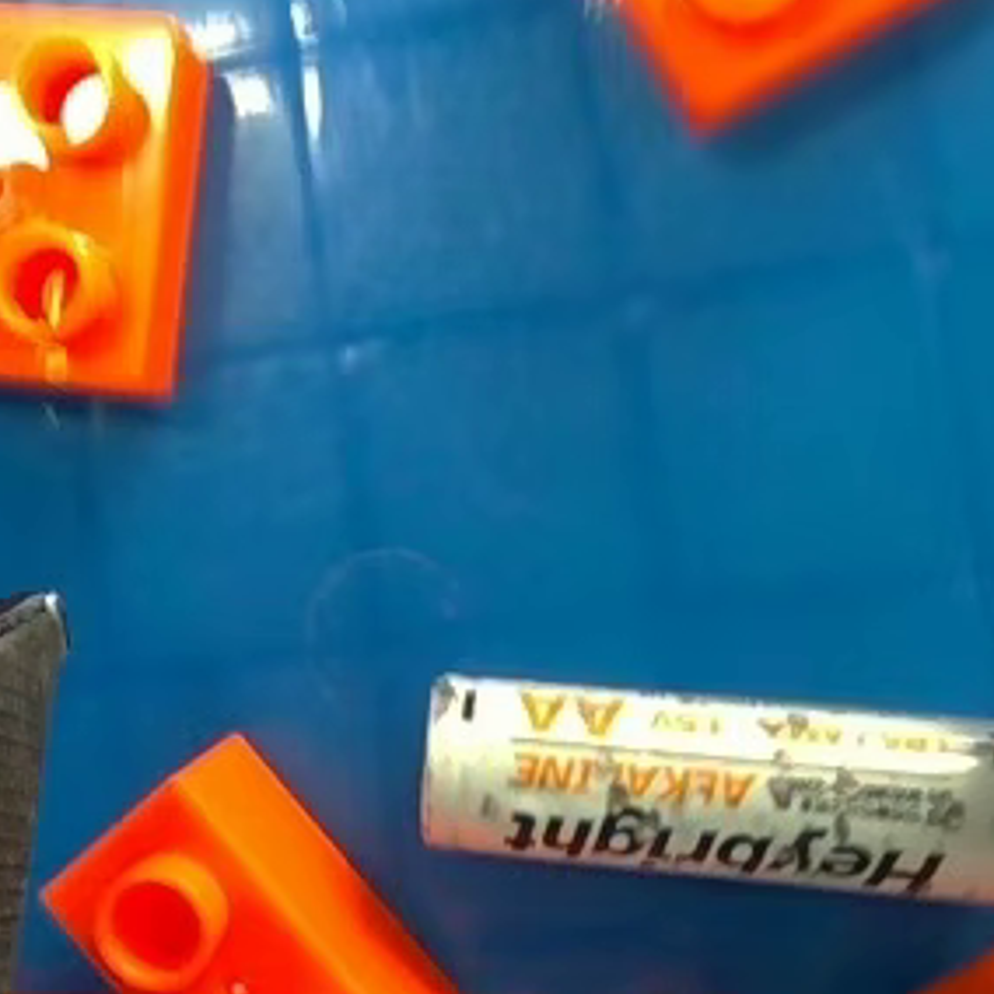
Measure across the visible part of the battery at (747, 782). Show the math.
True size ≈ 1.4 cm
Endpoints: (739, 879), (755, 705)
Size in the image = √((755 - 739)² + (879 - 705)²) = 175 px
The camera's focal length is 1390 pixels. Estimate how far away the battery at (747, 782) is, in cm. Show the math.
Depth = focal length · true size / size in the image = 1390 · 1.4 / 175 = 11.1 cm
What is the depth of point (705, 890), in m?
0.12
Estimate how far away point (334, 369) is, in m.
0.12
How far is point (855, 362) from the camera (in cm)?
11.4
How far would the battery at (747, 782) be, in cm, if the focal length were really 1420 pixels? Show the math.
Depth = focal length · true size / size in the image = 1420 · 1.4 / 175 = 11.4 cm
